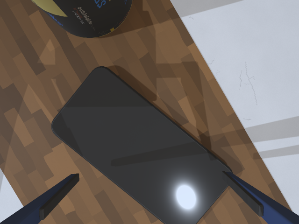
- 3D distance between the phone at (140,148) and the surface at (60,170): 0.076 meters
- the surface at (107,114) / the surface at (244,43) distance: 0.133 meters
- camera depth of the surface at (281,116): 0.142 meters
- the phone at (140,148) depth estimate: 0.135 meters
